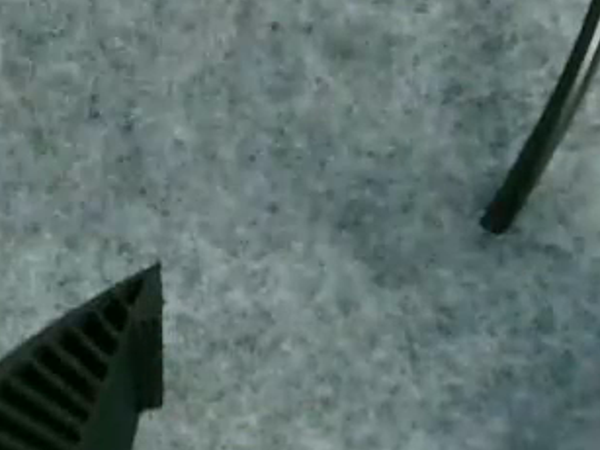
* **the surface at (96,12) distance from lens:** 12.9 cm
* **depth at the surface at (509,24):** 12.5 cm
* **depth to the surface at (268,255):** 12.9 cm
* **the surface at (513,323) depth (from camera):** 12.6 cm
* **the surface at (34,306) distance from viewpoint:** 13.3 cm
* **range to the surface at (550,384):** 12.6 cm
